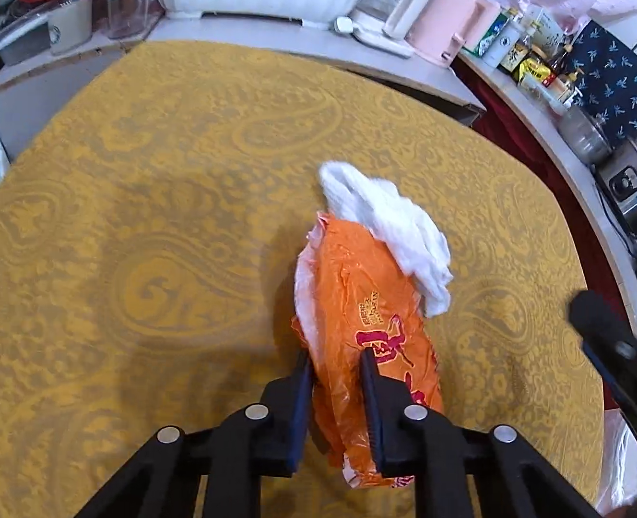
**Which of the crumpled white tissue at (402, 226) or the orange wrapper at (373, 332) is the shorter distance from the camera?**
The closer one is the orange wrapper.

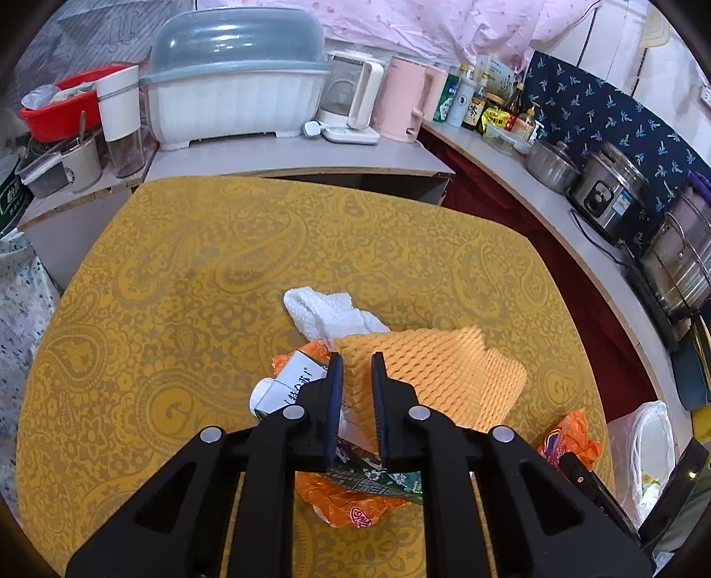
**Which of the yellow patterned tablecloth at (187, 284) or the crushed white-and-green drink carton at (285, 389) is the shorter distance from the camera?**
The closer one is the crushed white-and-green drink carton.

